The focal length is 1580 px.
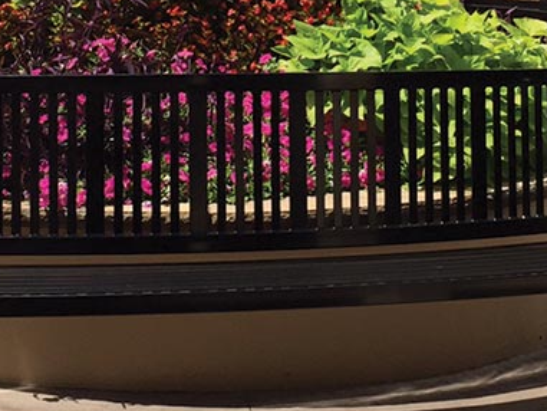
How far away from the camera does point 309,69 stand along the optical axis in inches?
233

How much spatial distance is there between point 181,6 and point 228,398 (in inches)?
82.8

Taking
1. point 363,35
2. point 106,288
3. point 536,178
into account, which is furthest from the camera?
point 363,35

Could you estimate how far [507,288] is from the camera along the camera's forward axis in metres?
4.43

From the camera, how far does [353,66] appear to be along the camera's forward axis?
18.7 feet

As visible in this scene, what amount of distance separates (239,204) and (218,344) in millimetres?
445

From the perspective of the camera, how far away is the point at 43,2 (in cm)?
609

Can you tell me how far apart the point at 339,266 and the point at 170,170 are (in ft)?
1.97

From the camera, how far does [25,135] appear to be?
5.32m

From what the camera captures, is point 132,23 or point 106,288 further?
point 132,23

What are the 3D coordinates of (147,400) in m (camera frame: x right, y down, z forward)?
(-0.38, 0.59, 4.78)

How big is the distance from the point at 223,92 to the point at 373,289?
751 mm

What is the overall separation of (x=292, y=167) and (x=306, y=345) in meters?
0.56

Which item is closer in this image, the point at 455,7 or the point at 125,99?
the point at 125,99

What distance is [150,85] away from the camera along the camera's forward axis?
180 inches

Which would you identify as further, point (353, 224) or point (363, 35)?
point (363, 35)

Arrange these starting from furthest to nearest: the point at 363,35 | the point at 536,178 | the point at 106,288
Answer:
the point at 363,35
the point at 536,178
the point at 106,288

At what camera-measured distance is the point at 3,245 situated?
15.3 feet

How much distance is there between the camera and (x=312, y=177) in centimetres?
522

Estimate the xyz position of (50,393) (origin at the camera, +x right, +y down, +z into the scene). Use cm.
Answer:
(-67, 57, 483)

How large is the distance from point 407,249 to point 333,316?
12.8 inches

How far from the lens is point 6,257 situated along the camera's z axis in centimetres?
479

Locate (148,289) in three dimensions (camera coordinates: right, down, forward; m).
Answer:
(-0.34, 0.23, 4.28)
